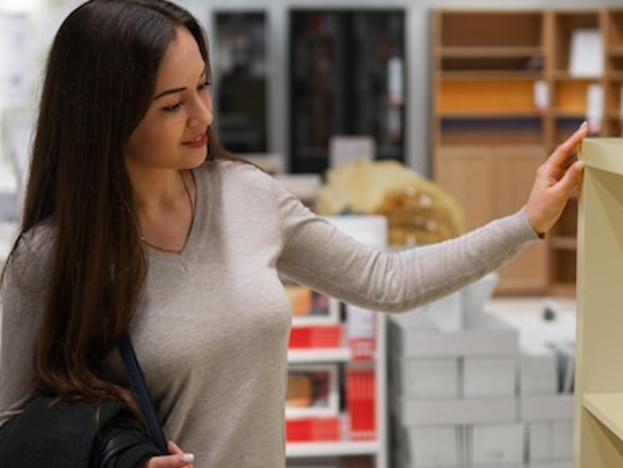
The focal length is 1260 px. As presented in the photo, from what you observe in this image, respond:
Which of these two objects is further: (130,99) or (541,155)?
(541,155)

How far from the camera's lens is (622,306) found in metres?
1.96

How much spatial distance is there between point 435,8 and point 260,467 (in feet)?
28.5

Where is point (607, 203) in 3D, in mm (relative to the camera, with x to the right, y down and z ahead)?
(461, -47, 1936)

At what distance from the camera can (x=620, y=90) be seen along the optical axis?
404 inches

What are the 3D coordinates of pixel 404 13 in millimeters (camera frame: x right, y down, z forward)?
(761, -1794, 10215)

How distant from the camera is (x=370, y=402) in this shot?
4331 mm

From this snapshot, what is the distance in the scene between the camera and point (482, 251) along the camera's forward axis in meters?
2.09

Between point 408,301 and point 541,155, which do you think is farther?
point 541,155

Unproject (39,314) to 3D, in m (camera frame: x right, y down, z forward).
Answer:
(-0.40, 0.12, 1.85)

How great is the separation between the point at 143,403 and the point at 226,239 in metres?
0.31

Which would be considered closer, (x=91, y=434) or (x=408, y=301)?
(x=91, y=434)

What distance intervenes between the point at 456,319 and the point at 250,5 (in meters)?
6.14

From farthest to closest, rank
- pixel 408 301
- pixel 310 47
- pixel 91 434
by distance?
pixel 310 47 > pixel 408 301 > pixel 91 434

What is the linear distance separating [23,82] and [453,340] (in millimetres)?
2545

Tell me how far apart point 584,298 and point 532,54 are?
8.87m

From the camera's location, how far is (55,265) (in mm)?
1836

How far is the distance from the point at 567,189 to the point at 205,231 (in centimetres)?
58

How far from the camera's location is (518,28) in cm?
1068

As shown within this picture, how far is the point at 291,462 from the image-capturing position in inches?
173

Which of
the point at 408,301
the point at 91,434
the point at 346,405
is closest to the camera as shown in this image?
the point at 91,434

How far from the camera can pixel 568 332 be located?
16.2ft

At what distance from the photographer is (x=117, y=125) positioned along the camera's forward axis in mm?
1855
